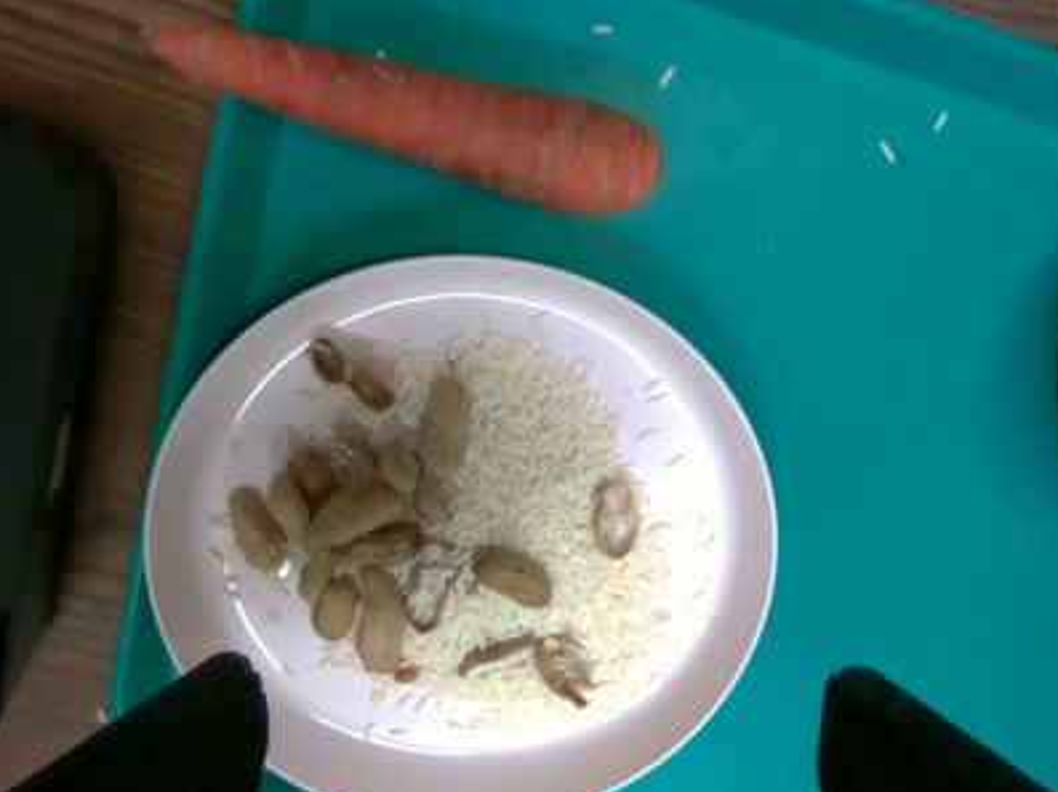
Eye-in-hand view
To bring the orange carrot to the plate at (387, 750), should the robot move it toward the left or the right side of the image?
left

With the gripper fingers opening to 4 centimeters, is the orange carrot narrow enough to fit between them? (Y/N)
Y

With respect to the plate at (387, 750), does the orange carrot appear down or up in the frame?
up

